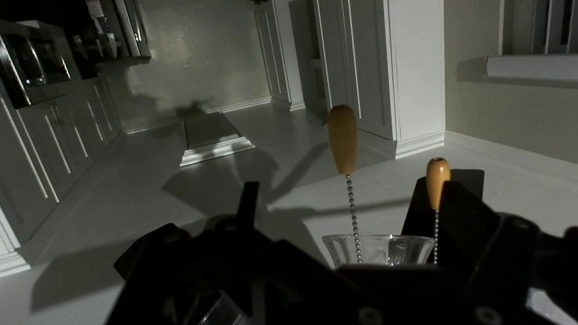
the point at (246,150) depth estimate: 2.31 meters
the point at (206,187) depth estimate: 1.75 meters
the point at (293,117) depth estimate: 3.16 meters
